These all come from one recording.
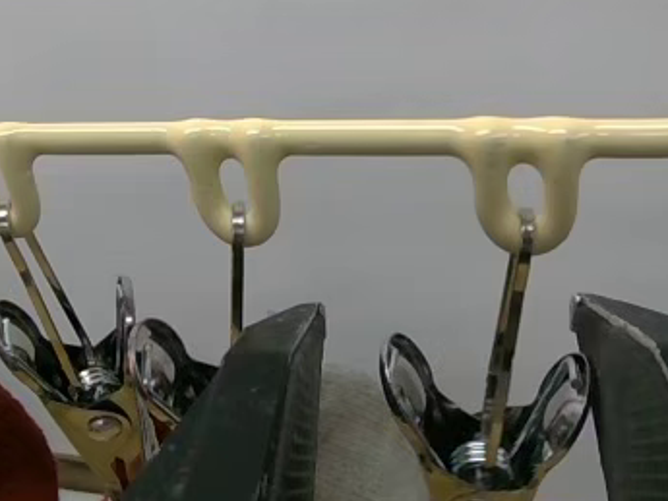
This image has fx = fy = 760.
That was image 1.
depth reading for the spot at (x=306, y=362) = 8.8 cm
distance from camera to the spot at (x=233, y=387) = 7.7 cm
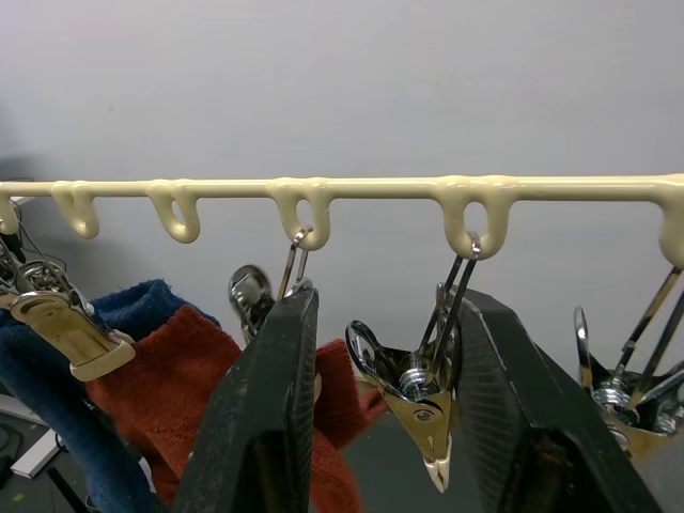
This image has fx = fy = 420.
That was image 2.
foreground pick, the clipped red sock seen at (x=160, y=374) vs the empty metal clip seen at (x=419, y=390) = the empty metal clip
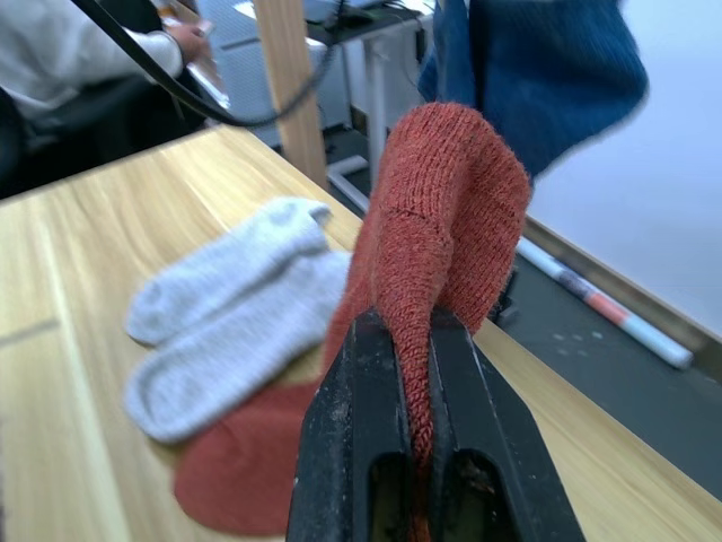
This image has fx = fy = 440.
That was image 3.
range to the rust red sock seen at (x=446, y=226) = 8.6 cm
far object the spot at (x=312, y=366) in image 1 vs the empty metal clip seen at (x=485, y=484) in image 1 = the empty metal clip seen at (x=485, y=484) in image 1
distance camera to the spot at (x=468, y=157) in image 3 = 9.1 cm
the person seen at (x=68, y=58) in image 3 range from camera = 81.2 cm
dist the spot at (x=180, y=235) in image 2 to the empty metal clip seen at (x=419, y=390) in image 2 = 7.2 cm
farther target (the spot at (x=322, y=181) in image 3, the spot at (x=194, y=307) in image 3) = the spot at (x=322, y=181) in image 3
